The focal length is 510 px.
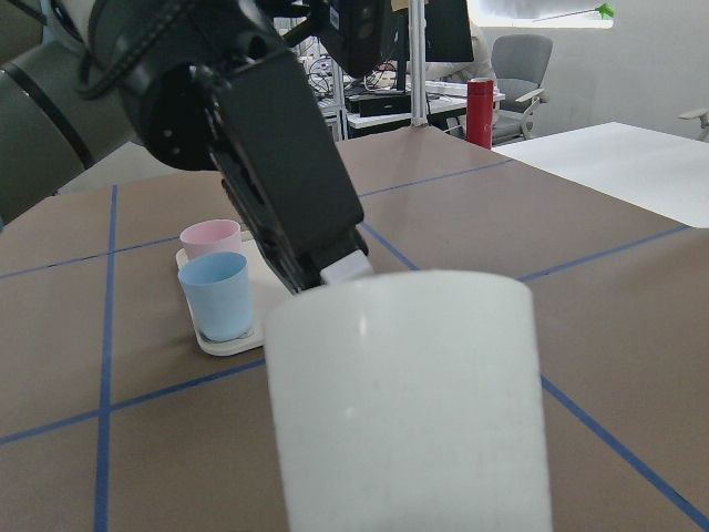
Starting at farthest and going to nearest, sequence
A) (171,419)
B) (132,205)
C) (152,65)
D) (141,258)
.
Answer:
(132,205) > (141,258) > (171,419) > (152,65)

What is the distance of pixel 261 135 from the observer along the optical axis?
17.9 centimetres

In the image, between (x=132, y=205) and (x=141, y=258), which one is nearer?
(x=141, y=258)

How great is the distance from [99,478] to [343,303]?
1.330 ft

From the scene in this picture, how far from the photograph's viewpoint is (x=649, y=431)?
1.394 feet

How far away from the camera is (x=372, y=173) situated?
1.082 metres

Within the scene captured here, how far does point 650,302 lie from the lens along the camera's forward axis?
1.921 feet

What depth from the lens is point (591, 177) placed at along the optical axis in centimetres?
122.8

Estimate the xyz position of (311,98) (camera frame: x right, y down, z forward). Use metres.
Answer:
(-0.016, -0.059, 0.182)

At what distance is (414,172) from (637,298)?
1.848 feet

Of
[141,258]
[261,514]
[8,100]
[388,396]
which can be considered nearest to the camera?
[388,396]

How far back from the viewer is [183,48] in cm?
20.4

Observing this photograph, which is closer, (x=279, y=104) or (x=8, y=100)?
(x=279, y=104)

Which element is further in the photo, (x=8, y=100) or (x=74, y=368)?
(x=74, y=368)

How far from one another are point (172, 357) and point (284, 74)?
46.9 cm

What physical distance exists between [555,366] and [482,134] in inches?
35.58

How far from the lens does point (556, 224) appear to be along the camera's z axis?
30.95 inches

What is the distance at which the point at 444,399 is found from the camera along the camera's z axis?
0.435 ft

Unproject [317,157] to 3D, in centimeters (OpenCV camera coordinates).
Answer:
(-1.4, -3.9, 18.6)

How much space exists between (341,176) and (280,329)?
0.068 meters

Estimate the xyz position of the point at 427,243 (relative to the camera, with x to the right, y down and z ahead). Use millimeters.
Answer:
(107, -32, 770)

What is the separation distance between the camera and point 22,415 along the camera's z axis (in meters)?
0.514

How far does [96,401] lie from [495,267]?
0.500 metres
